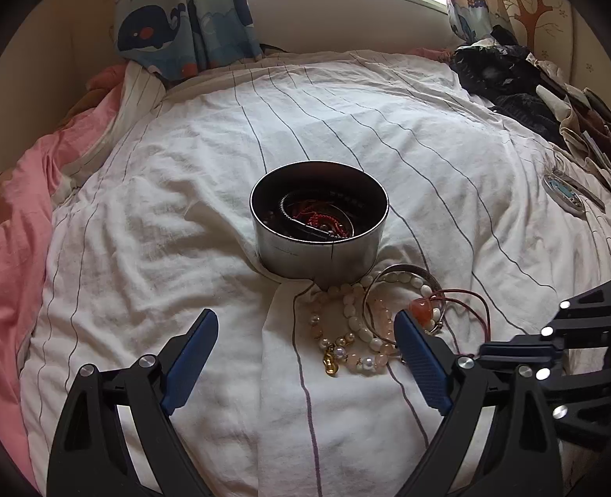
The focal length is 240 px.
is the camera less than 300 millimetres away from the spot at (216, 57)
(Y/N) N
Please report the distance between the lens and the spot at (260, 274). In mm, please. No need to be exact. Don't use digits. One hundred sixty-nine millimetres
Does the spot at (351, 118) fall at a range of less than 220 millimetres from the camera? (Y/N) N
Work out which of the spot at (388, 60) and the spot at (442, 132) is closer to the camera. The spot at (442, 132)
